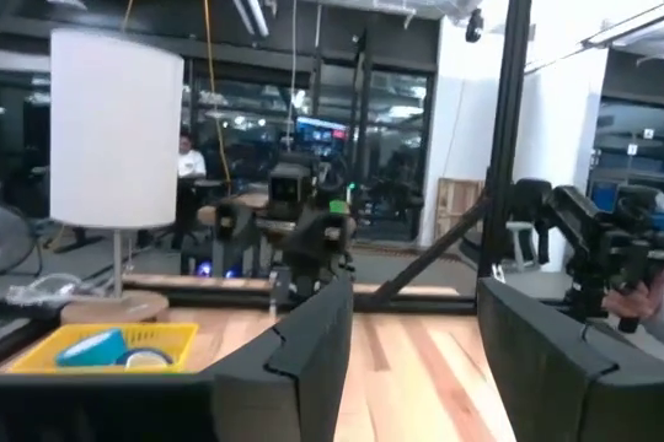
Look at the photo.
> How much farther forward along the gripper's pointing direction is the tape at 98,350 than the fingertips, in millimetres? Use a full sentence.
The forward distance from the fingertips along the tool axis to the tape at 98,350 is 247 mm.
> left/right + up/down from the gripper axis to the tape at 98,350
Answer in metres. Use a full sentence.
In the gripper's own frame, pointing the fingers straight at the tape at 98,350 calls for a shift of 0.31 m to the left and 0.21 m down.
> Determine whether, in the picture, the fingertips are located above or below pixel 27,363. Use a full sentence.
The fingertips appear above pixel 27,363 in the picture.
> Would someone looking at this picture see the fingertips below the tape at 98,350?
No.
